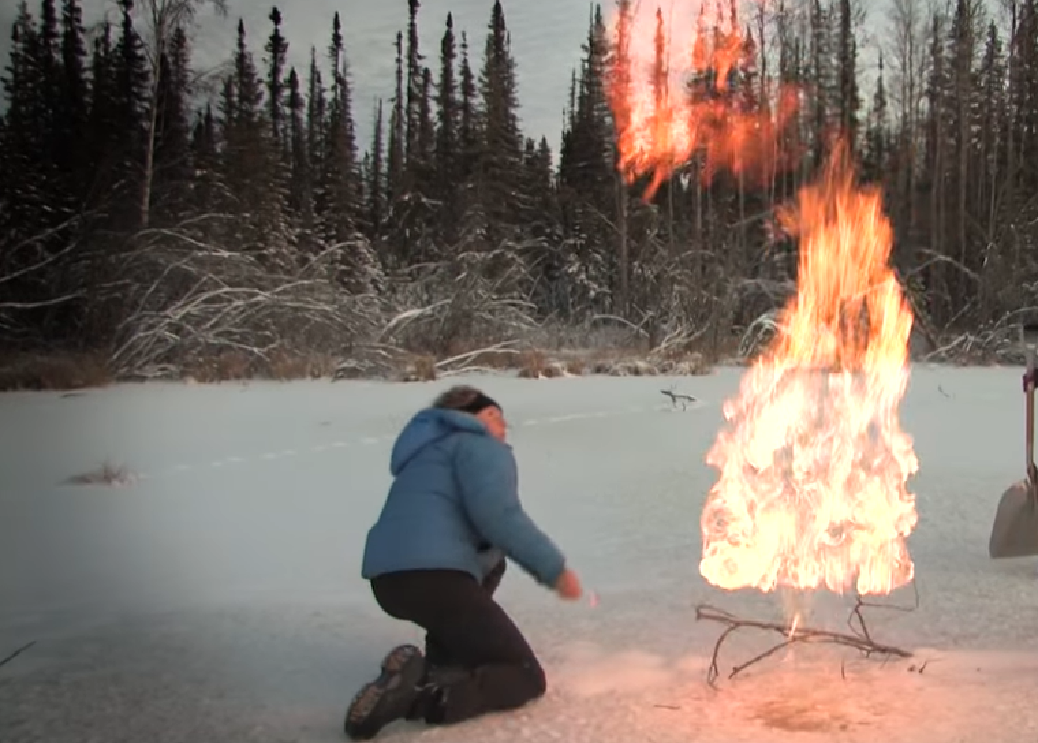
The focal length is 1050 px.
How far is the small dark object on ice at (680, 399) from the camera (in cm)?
1027.0
